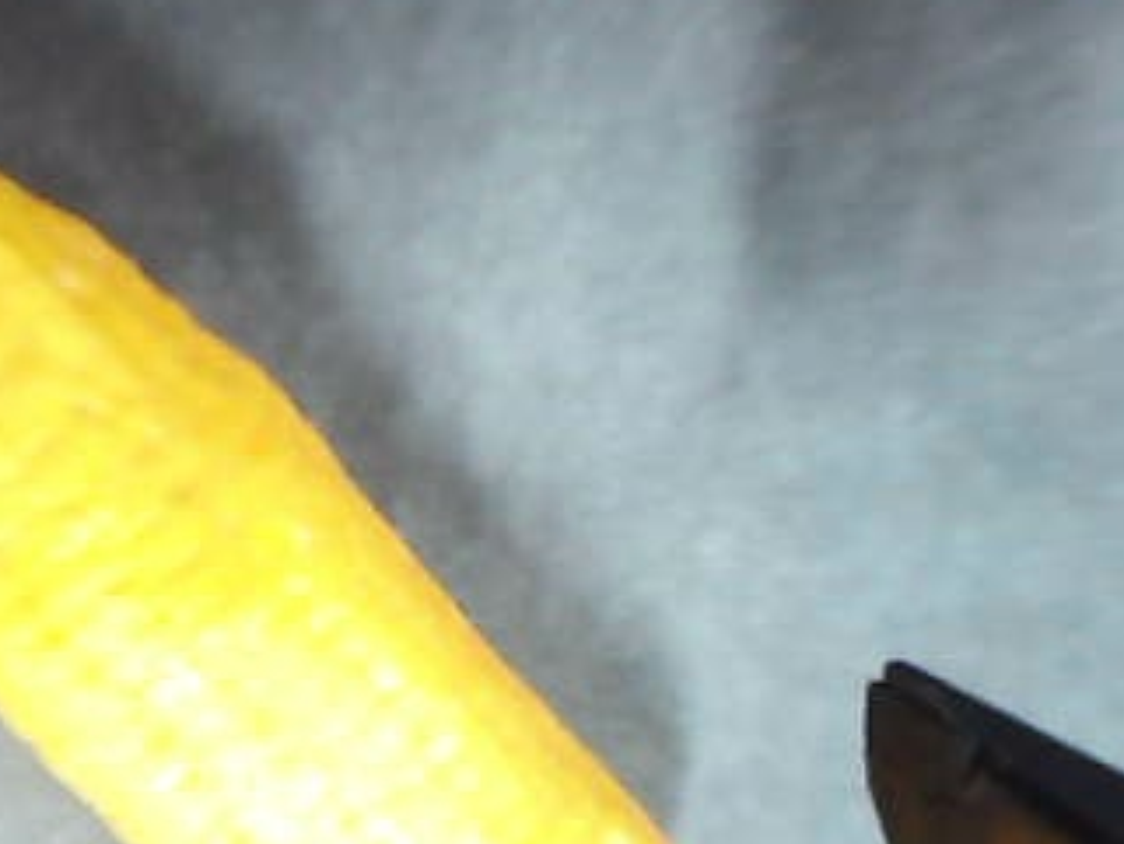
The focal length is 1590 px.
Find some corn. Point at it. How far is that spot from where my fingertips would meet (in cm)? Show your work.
Where the fingertips would meet: at (338, 723), depth ≈ 13.3 cm
Corn: at (246, 681), depth ≈ 14.1 cm
Ahead = object depth - fingertip depth = 14.1 - 13.3 = 0.8 cm
Right of the fingertips ≈ -0.8 cm
Down from the fingertips ≈ -0.2 cm
Total distance = √(ahead² + right² + down²) = √(0.8² + (-0.8)² + (-0.2)²) = 1.1 cm
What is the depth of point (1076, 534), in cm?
19.5
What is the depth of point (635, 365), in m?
0.18
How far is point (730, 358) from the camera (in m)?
0.18
